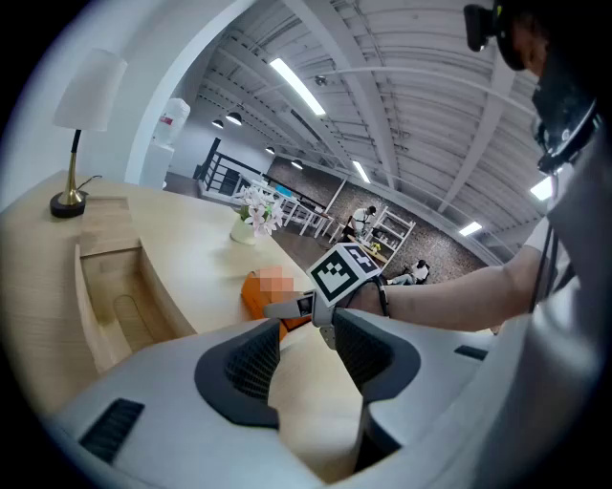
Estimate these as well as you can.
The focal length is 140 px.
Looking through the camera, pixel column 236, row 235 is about 478 millimetres away.
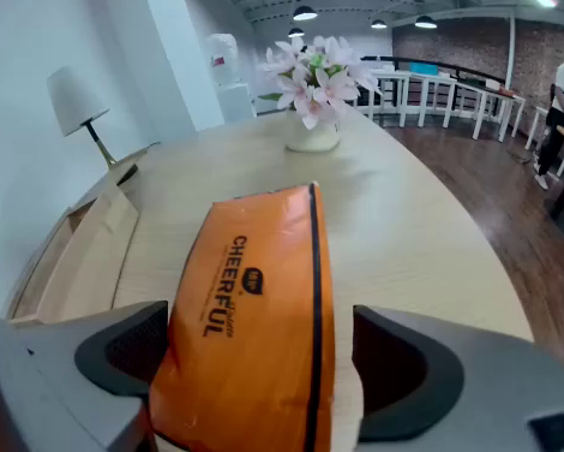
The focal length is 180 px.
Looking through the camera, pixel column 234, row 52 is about 1089 millimetres away.
